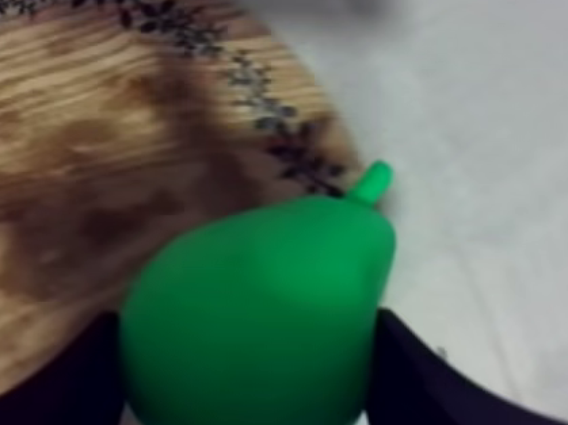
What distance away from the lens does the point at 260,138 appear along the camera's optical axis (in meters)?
0.217

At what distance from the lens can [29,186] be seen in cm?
20.5

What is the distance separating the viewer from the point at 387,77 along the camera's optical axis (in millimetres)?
230

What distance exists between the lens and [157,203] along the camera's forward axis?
0.217 meters

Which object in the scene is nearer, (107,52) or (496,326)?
(107,52)

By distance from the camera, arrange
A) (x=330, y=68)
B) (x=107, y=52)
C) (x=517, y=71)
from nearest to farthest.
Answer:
1. (x=107, y=52)
2. (x=330, y=68)
3. (x=517, y=71)

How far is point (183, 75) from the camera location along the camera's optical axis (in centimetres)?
20.8

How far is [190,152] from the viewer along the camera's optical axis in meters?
0.215

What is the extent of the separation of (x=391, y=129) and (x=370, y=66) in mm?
30

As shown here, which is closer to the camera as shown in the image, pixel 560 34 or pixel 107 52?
pixel 107 52

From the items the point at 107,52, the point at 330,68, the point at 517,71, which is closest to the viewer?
the point at 107,52

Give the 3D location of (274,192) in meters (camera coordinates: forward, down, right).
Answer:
(0.222, -0.008, -0.004)

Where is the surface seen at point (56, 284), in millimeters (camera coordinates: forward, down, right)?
(212, 32, -98)

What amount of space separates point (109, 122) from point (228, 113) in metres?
0.050

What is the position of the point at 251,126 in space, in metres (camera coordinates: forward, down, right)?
(0.216, -0.035, -0.013)

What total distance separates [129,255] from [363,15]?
5.81 inches

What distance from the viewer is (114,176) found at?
8.33 inches

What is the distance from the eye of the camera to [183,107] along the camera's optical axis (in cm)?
21.1

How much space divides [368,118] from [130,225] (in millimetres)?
113

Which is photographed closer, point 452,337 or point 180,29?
point 180,29

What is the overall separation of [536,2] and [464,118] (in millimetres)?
82

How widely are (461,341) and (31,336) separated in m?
0.210

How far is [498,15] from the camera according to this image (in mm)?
238
